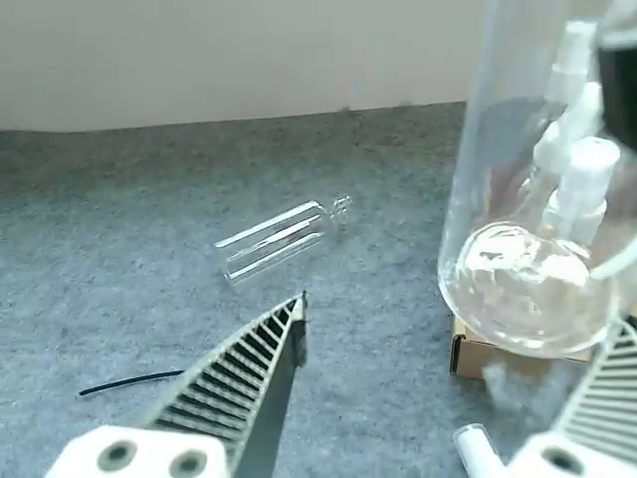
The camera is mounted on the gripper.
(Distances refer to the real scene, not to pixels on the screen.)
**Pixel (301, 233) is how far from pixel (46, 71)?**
36 centimeters.

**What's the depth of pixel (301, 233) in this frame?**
36 centimeters.

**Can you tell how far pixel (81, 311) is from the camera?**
33 centimeters.

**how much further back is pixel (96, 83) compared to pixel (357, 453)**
26 centimeters.

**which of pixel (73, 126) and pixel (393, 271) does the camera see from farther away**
Pixel (73, 126).

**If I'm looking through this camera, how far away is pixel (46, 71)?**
49 centimeters.

